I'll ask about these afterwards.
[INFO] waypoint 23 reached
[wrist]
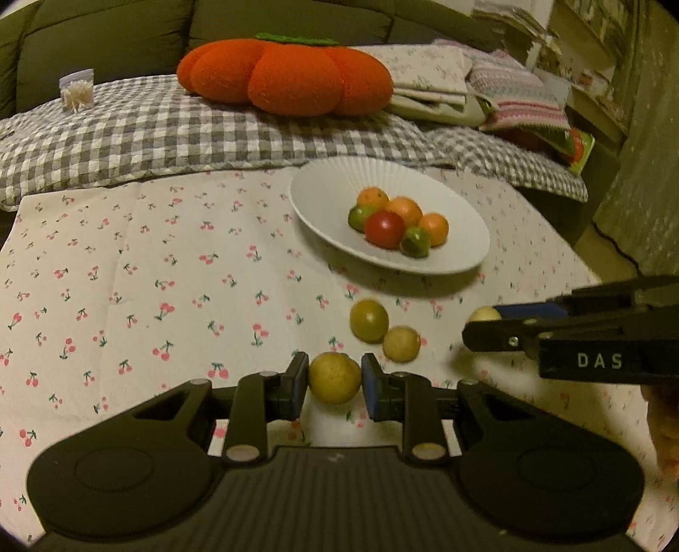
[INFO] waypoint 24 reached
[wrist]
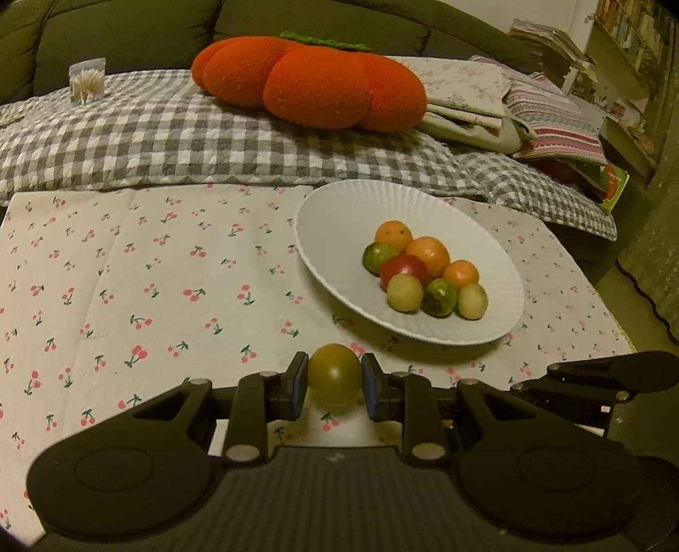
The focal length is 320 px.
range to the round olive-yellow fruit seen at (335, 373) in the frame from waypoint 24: 5.6in
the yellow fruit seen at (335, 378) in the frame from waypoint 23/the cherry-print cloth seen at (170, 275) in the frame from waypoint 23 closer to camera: the yellow fruit
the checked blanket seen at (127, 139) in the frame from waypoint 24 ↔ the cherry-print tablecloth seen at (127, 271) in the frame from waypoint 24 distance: 7.1in
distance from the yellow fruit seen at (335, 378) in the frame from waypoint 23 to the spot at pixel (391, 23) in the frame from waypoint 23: 41.6in
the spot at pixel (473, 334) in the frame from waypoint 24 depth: 8.1in
